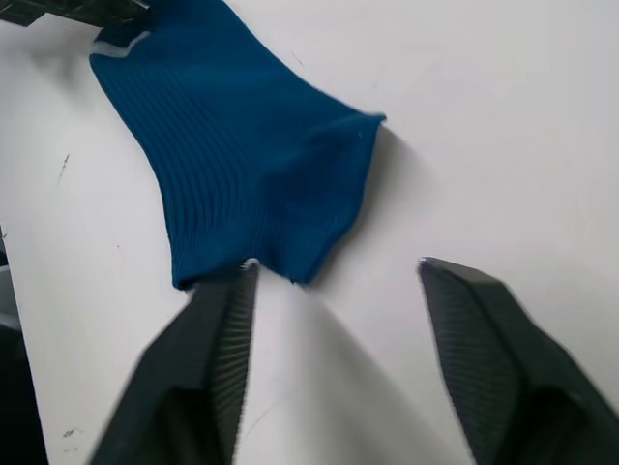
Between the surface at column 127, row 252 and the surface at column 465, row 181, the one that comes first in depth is the surface at column 465, row 181.
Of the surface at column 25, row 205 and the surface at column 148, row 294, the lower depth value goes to the surface at column 148, row 294.
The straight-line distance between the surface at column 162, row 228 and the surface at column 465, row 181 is 117 mm.
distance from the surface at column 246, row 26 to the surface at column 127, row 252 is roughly 128 mm
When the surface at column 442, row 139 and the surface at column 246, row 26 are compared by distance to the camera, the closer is the surface at column 442, row 139.
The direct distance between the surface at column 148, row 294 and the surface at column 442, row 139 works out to 124 mm.
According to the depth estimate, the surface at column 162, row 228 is 155 mm from the camera.
